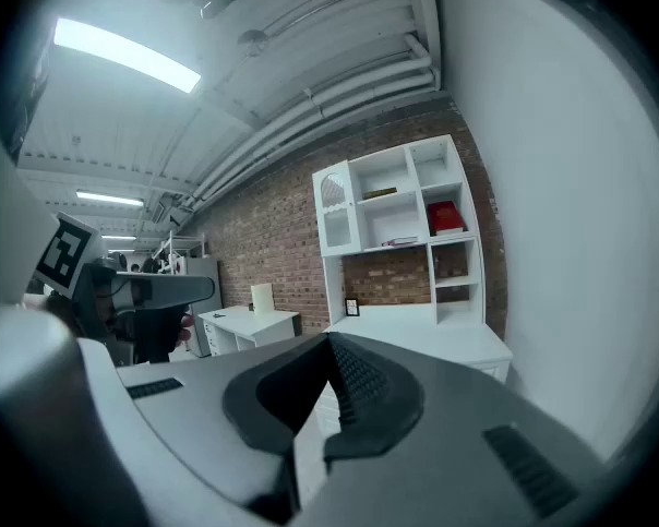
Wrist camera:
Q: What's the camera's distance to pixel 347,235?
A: 109 centimetres.
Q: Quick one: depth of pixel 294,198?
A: 167 centimetres.
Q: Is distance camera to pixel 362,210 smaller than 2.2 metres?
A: Yes.
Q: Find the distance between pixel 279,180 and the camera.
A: 176 centimetres.
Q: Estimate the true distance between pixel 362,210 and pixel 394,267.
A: 52 centimetres.
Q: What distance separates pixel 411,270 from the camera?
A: 119 centimetres.
